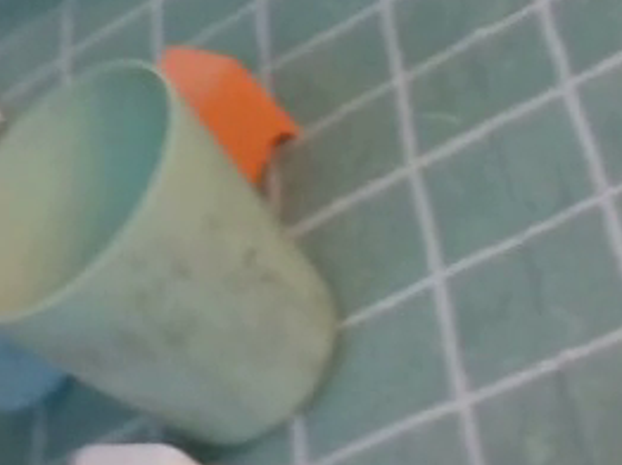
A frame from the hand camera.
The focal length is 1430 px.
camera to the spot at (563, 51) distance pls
Looking through the camera, the spot at (563, 51) is about 0.423m away.
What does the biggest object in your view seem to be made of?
It seems to be made of plastic.
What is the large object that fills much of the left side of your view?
It is a pale green cup with an open top.
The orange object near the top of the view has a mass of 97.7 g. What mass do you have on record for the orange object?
97.7 g
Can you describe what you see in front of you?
I see a pale green cup with some dark smudges, tipped at an angle in the view, on a green surface marked with a grid of pale lines. An orange object sits just behind it, and part of a blue object shows at the left edge. A whitish shape is partly visible at the bottom edge.
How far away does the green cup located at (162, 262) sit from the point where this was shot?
The image puts the green cup located at (162, 262) at a depth of 0.344m.
